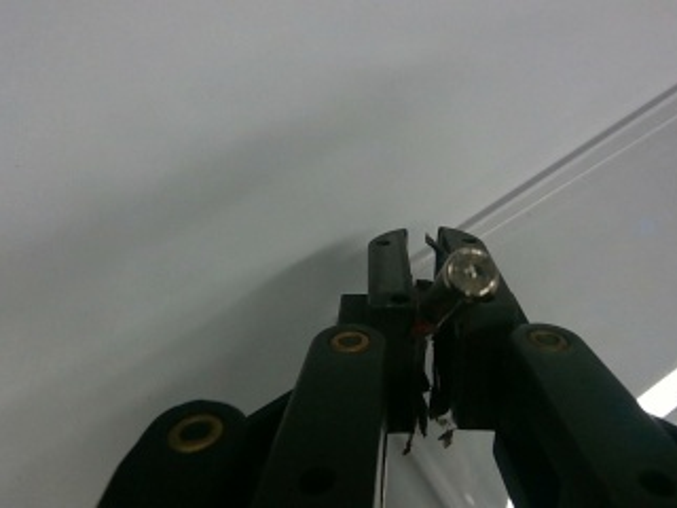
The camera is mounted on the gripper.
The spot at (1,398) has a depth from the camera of 13.1 centimetres.
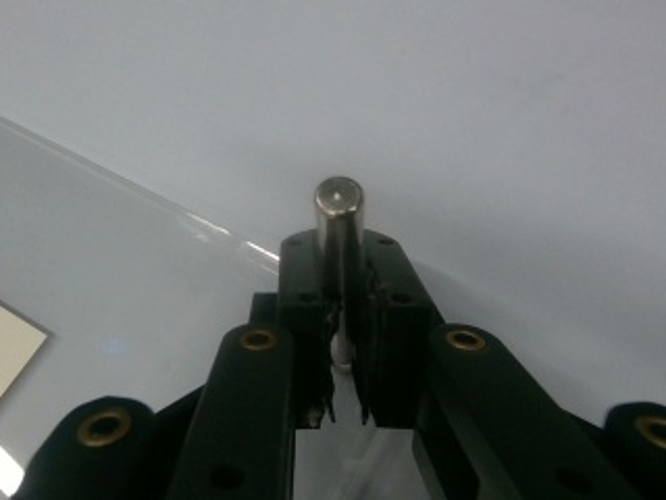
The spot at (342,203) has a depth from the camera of 8.1 centimetres.
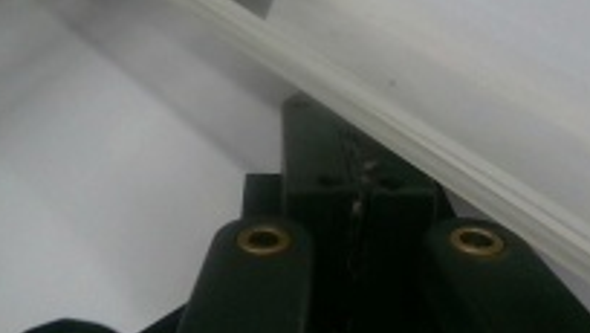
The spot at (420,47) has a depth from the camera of 30.8 centimetres.
